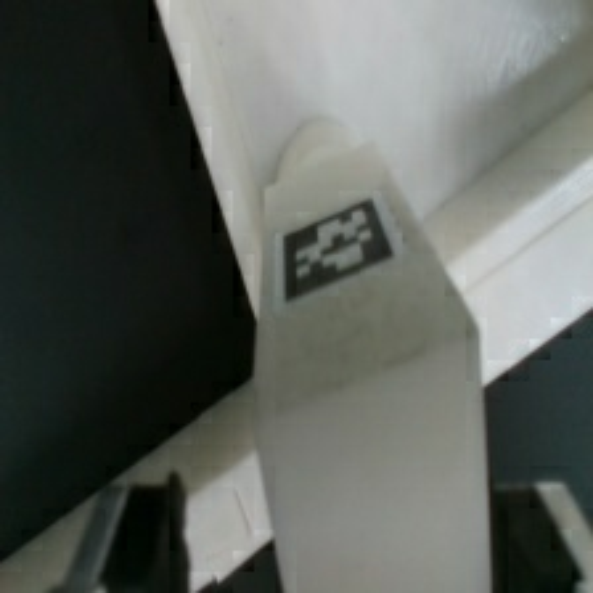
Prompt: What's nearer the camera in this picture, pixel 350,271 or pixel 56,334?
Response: Pixel 350,271.

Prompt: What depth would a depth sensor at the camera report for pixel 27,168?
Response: 13.9 cm.

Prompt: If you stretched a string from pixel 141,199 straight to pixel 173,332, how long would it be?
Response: 2.9 cm.

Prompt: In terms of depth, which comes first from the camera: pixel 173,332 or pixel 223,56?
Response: Pixel 223,56.

